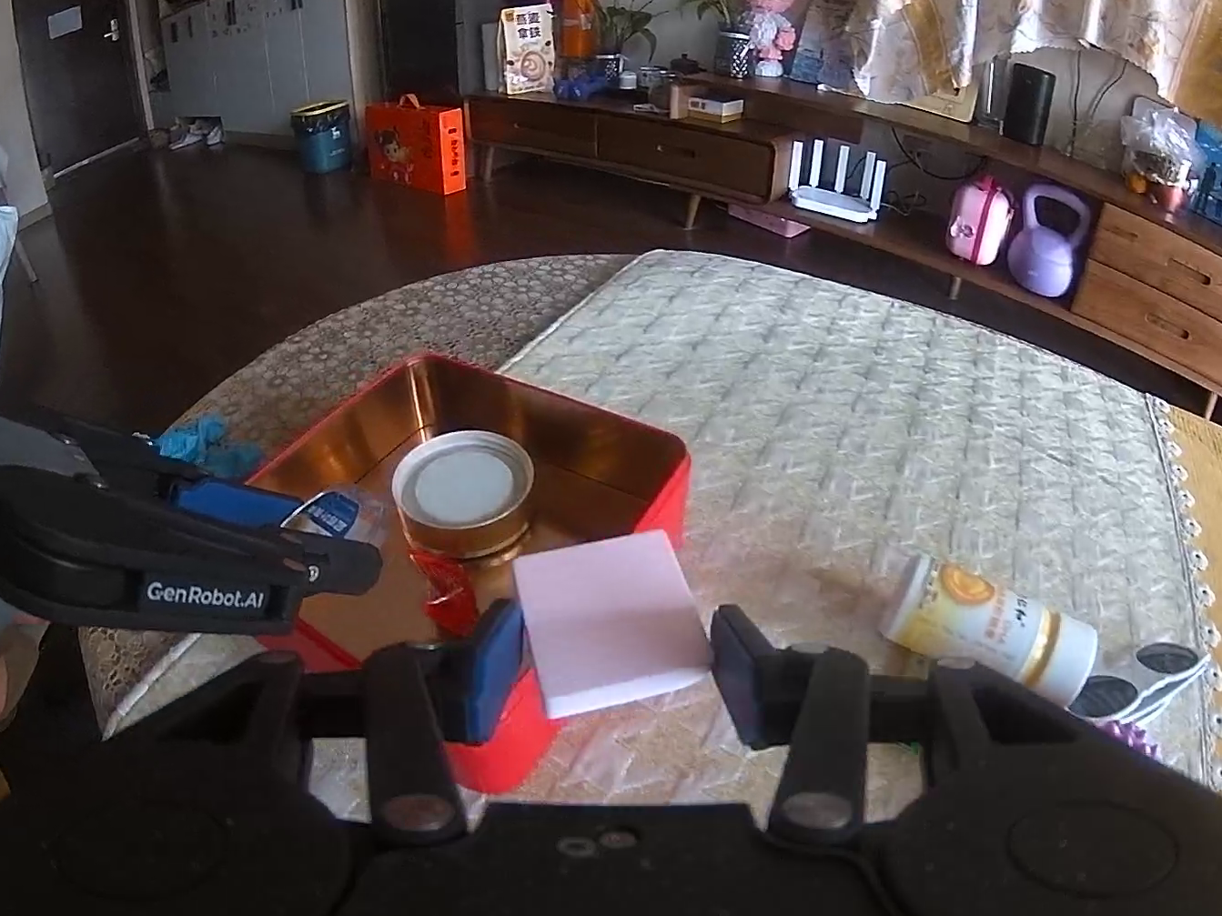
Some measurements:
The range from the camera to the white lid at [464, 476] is 35.6 centimeters.
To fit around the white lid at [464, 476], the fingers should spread 7.6 centimeters.
